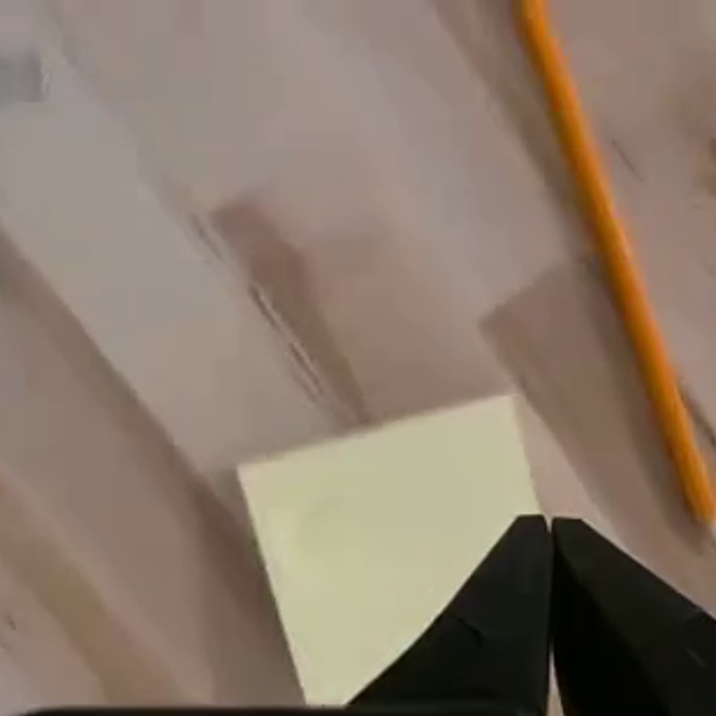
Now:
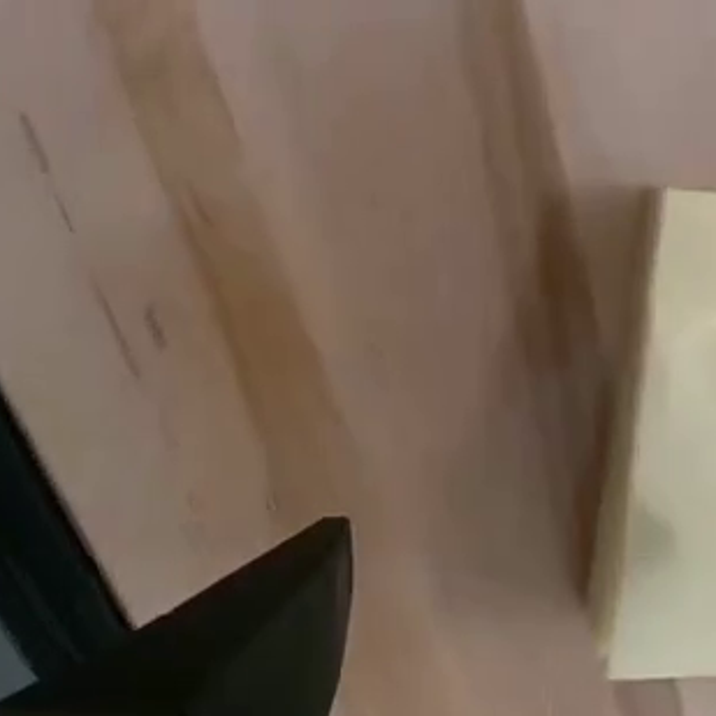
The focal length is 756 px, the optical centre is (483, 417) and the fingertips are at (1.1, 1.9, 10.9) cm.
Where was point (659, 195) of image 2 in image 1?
[236, 471]
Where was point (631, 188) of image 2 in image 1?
[227, 469]
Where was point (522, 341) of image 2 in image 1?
[215, 567]
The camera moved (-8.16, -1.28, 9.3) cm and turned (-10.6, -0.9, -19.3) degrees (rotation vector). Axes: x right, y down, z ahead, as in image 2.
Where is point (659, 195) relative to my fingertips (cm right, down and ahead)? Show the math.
In image 1: (236, 471)
Lens distortion: small
Without the rotation = (236, 471) rotated by (10.6, 0.9, 19.3) degrees = (265, 250)
Parallax in x = 265 - 659 = -394 px
Pixels from centre = 265 - 483 = -218 px
Depth = (focal length * move right - pixels from centre * move ahead) / parallax = (756 * (-8.16) - (-218) * 9.3) / (-394) = (-6168.96 - (-2027.4)) / (-394) = -4141.56 / (-394) = 10.5 cm
Right of the camera = (x - centre x) * depth / focal length = (659 - 483) * 10.5 / 756 = 2.4 cm
Down from the camera = (y - centre y) * depth / focal length = (195 - 417) * 10.5 / 756 = -3.1 cm
From the fingertips = (right, down, depth) - fingertips = (2.4, -3.1, 10.5) - (1.1, 1.9, 10.9) = (1.3, -5.0, -0.4) cm
Would closing now pinch that exact spot? no
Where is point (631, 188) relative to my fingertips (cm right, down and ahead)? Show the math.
In image 1: (227, 469)
Lens distortion: small
Without the rotation = (227, 469) rotated by (10.6, 0.9, 19.3) degrees = (257, 245)
Parallax in x = 257 - 631 = -374 px
Pixels from centre = 257 - 483 = -226 px
Depth = (focal length * move right - pixels from centre * move ahead) / parallax = (756 * (-8.16) - (-226) * 9.3) / (-374) = (-6168.96 - (-2101.8)) / (-374) = -4067.16 / (-374) = 10.9 cm
Right of the camera = (x - centre x) * depth / focal length = (631 - 483) * 10.9 / 756 = 2.1 cm
Down from the camera = (y - centre y) * depth / focal length = (188 - 417) * 10.9 / 756 = -3.3 cm
From the fingertips = (right, down, depth) - fingertips = (2.1, -3.3, 10.9) - (1.1, 1.9, 10.9) = (1.0, -5.2, 0.0) cm
Would closing now pinch that exact spot? no
